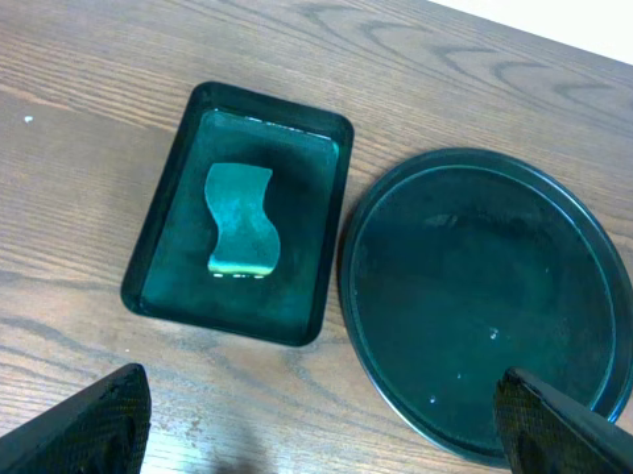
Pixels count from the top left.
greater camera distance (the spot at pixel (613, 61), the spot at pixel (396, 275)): the spot at pixel (613, 61)
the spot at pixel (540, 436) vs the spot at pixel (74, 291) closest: the spot at pixel (540, 436)
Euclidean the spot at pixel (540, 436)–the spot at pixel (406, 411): 375 mm
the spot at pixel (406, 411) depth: 424 mm
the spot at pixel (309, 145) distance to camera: 519 mm
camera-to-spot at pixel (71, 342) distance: 396 mm
